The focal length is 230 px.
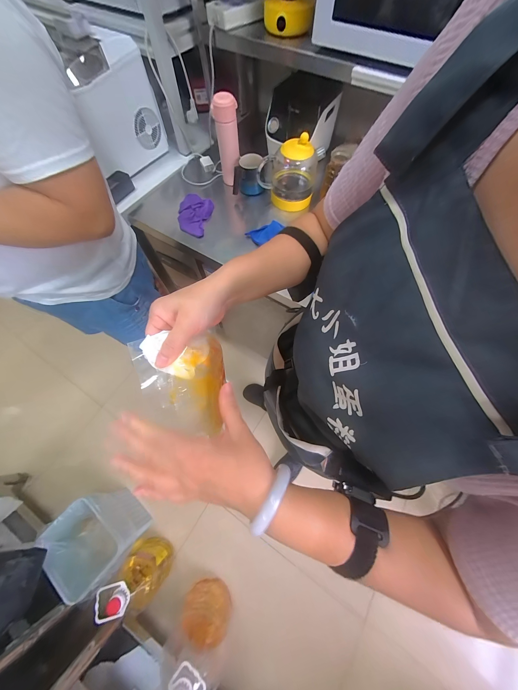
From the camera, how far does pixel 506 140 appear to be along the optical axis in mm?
138

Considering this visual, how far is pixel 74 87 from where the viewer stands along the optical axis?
64.8 cm

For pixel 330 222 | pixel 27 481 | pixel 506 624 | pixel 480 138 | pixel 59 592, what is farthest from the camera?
pixel 27 481

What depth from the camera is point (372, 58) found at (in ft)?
1.74

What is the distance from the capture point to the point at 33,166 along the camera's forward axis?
1.109 feet

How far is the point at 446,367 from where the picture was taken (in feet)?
0.55

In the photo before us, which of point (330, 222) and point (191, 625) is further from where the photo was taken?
point (191, 625)

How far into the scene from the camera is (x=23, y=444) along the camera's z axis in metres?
1.85

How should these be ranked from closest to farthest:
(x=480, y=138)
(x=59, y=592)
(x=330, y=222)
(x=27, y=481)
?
(x=480, y=138)
(x=330, y=222)
(x=59, y=592)
(x=27, y=481)

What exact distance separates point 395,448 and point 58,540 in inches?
50.85

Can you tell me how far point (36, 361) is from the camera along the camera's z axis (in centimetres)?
184.5

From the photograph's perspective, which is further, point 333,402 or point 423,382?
point 333,402

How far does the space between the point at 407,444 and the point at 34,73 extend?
0.63 meters

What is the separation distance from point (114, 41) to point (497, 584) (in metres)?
1.32

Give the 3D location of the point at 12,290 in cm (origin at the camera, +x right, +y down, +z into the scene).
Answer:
(-55.3, -12.2, 51.4)

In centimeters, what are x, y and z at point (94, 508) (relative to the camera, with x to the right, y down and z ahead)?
(-62.6, 62.4, 87.2)

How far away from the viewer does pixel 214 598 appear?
98.7cm

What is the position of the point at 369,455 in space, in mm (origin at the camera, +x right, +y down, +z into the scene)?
(111, 111, 231)

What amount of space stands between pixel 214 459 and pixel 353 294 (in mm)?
207

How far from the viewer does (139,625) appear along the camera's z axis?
2.826ft

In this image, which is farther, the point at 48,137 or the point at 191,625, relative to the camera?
the point at 191,625

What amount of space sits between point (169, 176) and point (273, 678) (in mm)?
2085

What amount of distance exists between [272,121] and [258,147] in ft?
1.24
